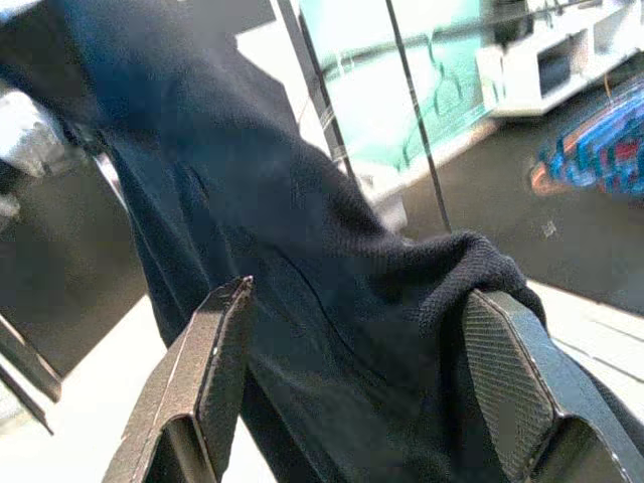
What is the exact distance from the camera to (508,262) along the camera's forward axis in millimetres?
103

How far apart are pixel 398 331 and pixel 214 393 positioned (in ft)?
0.194

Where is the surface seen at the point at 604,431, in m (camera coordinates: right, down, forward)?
(0.043, 0.030, 0.062)

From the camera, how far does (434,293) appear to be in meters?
0.102

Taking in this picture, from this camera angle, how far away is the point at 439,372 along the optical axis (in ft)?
0.351

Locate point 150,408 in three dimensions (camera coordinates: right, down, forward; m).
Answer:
(-0.029, 0.029, 0.068)

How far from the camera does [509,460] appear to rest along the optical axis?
3.00 inches

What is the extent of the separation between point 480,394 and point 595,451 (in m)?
0.028

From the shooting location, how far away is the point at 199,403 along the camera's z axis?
6.8 centimetres

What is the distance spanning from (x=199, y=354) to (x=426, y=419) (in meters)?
0.070

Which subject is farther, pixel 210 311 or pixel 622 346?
pixel 622 346

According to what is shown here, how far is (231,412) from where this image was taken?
0.082 meters

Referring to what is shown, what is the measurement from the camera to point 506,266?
4.01 inches

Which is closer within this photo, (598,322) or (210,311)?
(210,311)

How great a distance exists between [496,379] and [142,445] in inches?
2.61

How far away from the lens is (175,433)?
66 millimetres

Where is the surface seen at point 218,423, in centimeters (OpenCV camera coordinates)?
(-1.9, 3.4, 7.4)

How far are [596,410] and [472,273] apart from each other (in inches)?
1.59

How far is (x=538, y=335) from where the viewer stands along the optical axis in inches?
3.09
